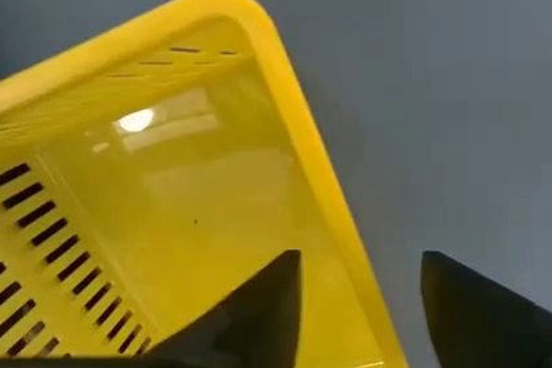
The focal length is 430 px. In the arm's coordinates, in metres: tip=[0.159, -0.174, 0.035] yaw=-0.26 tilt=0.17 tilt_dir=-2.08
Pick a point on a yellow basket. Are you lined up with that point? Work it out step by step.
Yellow basket: pixel (124, 203)
Where the gripper would land: (357, 151)
Error right in the image ≈ -0.093 m
Error up in the image ≈ -0.016 m
Image right, in the arm's axes = (cos(yaw), sin(yaw)) = (cos(-0.26), sin(-0.26)) = (0.966, -0.257)
Image up, in the arm's axes = (-sin(yaw), cos(yaw)) = (0.257, 0.966)
Move = error right · image right + error up · image up = -0.093 · (0.966, -0.257) + (-0.016) · (0.257, 0.966) = (-0.094, 0.008) m
Goal = tip + move = (0.159, -0.174) + (-0.094, 0.008) = (0.065, -0.166) m
Distance to move = √((-0.094)² + 0.008²) = 0.094 m
Lined up (within 0.02 m)? 0.094 ≥ 0.02, so no
